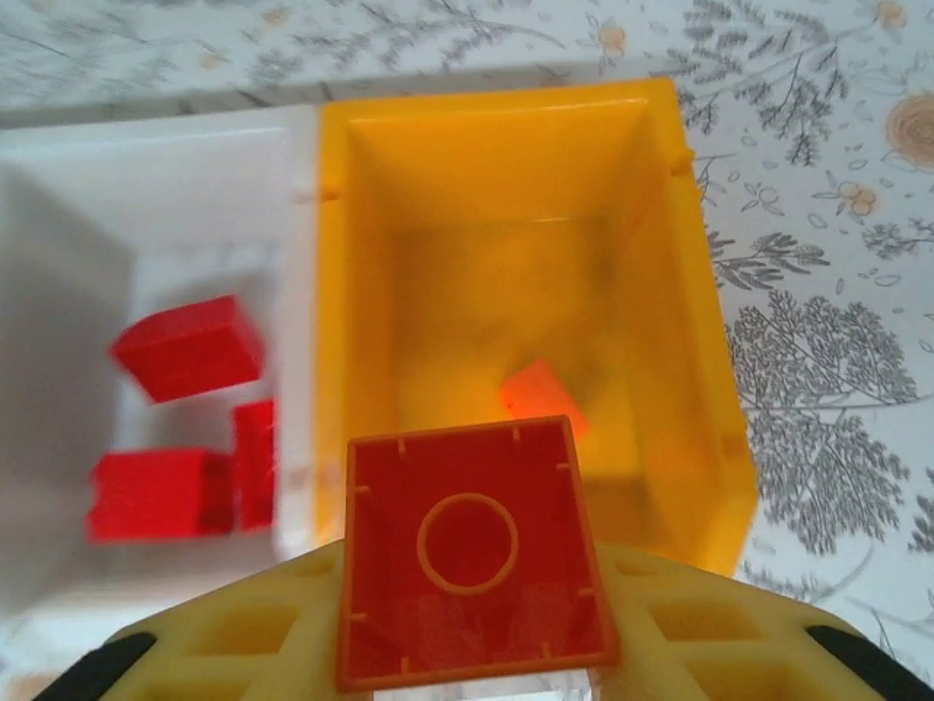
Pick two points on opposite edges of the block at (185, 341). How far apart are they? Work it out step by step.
Real size ≈ 3.7 cm
Edges: (177, 307), (198, 394)
Size in pixels = sqrt((198 - 177)^2 + (394 - 307)^2) = 89 px
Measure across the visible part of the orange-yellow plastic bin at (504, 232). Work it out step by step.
Real size ≈ 11.9 cm
Edges: (318, 327), (721, 327)
Size in pixels = 721 - 318 = 403 px
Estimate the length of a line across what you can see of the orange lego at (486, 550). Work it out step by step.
Real size ≈ 3.1 cm
Edges: (344, 566), (589, 540)
Size in pixels = sqrt((589 - 344)^2 + (566 - 540)^2) = 246 px
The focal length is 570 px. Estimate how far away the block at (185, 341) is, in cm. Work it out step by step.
Depth = focal length * real size / size in pixels = 570 * 3.7 / 89 = 23.7 cm
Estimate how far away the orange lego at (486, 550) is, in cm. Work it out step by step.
Depth = focal length * real size / size in pixels = 570 * 3.1 / 246 = 7.2 cm
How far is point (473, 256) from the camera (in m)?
0.255
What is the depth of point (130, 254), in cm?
25.7
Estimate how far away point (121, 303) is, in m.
0.252
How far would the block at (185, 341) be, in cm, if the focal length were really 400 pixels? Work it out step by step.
Depth = focal length * real size / size in pixels = 400 * 3.7 / 89 = 16.6 cm
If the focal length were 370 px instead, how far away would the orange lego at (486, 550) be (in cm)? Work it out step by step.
Depth = focal length * real size / size in pixels = 370 * 3.1 / 246 = 4.7 cm
